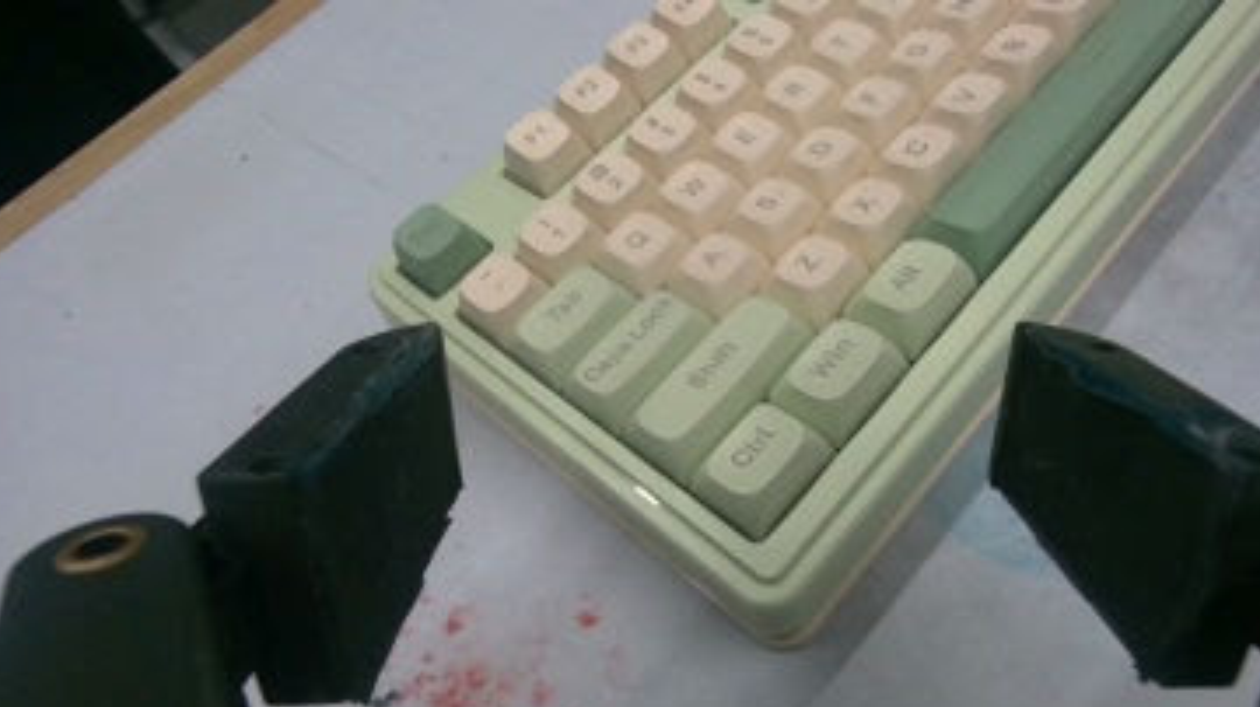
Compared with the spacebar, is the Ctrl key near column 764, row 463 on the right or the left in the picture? left
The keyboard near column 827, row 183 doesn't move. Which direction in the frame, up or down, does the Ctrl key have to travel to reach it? up
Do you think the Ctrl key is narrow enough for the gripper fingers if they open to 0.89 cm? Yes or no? No.
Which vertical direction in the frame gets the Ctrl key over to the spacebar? up
